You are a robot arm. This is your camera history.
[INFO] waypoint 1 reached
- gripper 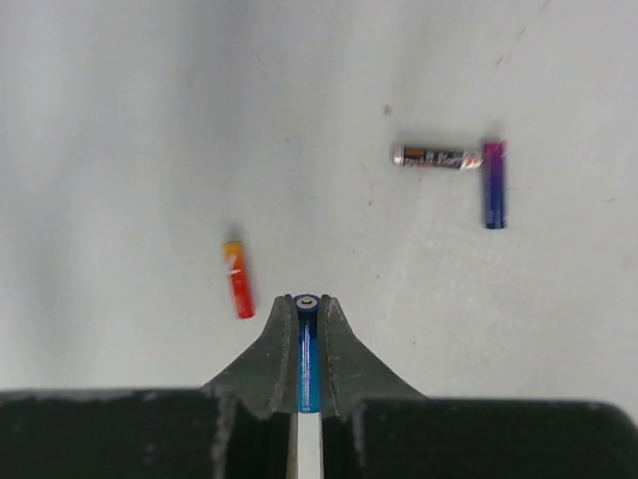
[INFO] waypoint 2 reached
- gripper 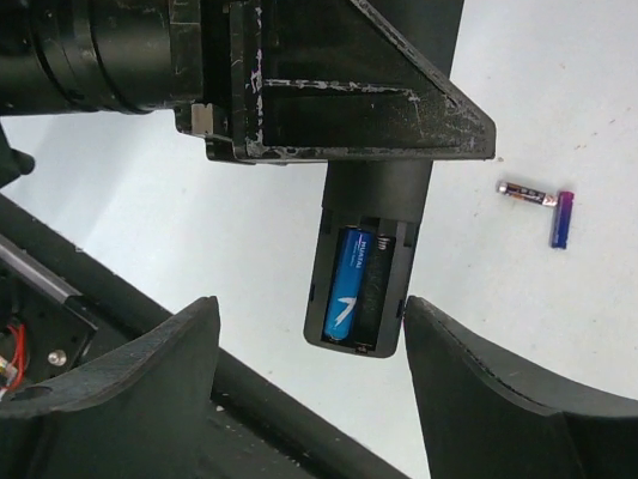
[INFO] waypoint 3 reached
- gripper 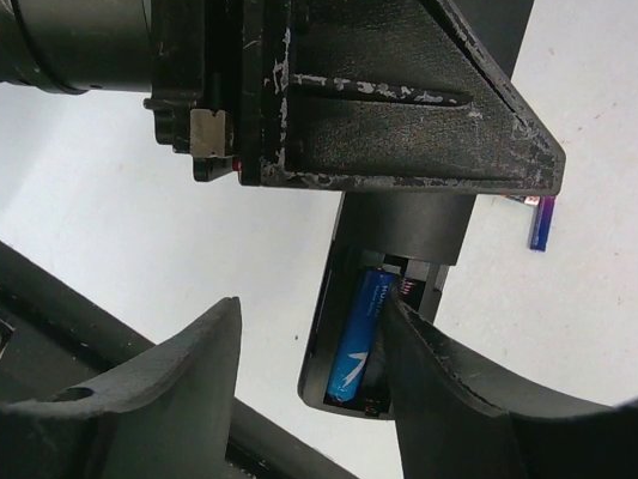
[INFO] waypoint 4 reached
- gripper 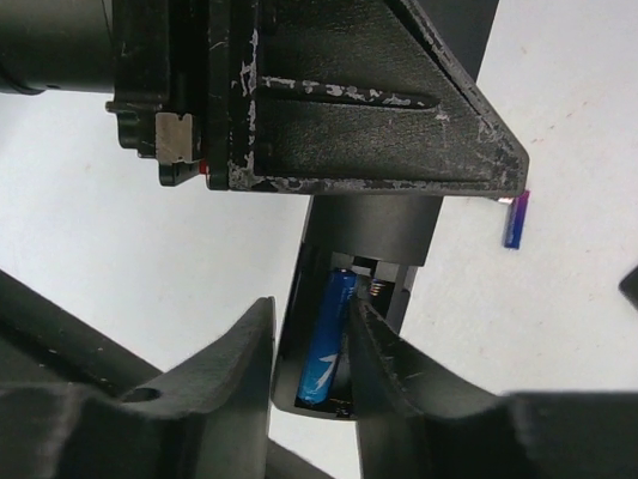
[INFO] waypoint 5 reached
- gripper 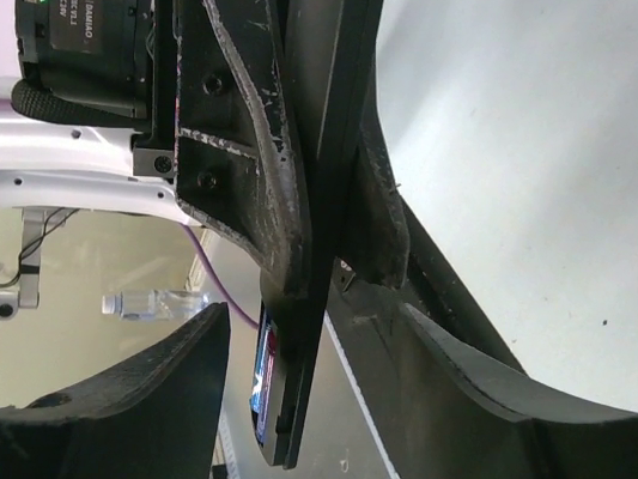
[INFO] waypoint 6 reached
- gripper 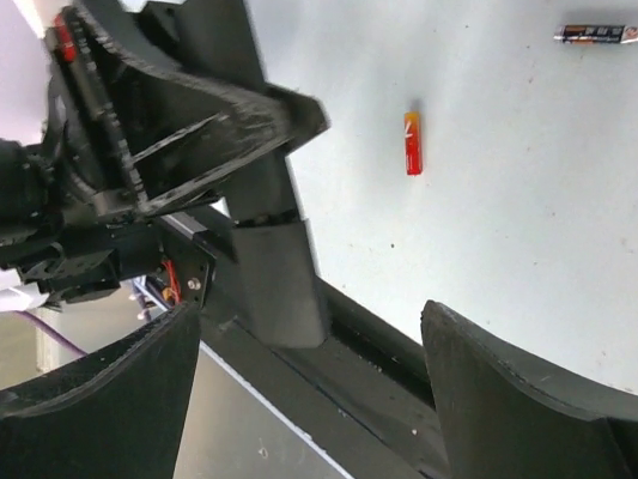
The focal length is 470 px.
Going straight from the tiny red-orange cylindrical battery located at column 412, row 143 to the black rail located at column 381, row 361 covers 18.3 cm.
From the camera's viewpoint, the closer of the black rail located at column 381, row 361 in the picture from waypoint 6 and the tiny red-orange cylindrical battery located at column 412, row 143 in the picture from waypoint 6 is the tiny red-orange cylindrical battery.
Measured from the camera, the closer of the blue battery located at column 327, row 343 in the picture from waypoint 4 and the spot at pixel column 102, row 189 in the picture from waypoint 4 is the blue battery located at column 327, row 343 in the picture from waypoint 4.
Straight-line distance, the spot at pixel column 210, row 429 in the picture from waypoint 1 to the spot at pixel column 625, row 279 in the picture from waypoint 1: 26.2 cm.
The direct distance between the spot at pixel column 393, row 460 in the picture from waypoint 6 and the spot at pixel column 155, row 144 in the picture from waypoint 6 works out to 32.8 cm.
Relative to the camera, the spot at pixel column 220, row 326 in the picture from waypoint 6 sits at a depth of 51.0 cm.
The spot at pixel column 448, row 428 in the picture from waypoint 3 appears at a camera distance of 7.4 cm.
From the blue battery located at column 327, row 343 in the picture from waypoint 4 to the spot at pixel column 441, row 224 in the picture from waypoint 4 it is 21.7 cm.
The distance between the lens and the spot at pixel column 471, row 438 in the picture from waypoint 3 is 6.3 cm.
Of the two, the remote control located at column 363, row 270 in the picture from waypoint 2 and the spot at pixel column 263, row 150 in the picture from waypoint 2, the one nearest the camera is the spot at pixel column 263, row 150 in the picture from waypoint 2.
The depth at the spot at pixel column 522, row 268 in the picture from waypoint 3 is 33.3 cm.
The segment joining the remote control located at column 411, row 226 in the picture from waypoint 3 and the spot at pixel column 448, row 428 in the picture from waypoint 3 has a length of 6.9 cm.
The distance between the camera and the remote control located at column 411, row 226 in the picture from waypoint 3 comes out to 13.4 cm.
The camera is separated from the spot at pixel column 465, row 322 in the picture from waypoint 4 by 33.7 cm.
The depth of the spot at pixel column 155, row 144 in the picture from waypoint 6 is 20.4 cm.
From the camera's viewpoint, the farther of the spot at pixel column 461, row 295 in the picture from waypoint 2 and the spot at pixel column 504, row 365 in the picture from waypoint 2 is the spot at pixel column 461, row 295 in the picture from waypoint 2.
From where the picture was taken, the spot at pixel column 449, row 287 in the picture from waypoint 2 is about 36.3 cm away.
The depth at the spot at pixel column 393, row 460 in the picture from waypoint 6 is 39.4 cm.
